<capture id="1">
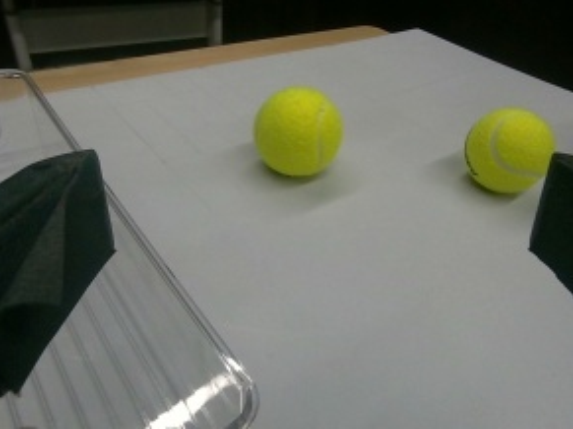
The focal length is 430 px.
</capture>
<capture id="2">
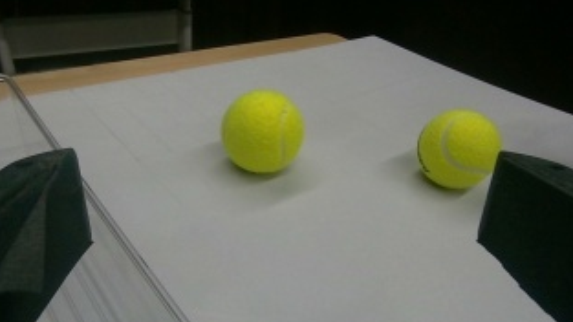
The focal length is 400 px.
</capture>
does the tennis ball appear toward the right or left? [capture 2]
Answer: right
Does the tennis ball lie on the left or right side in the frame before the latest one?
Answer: right
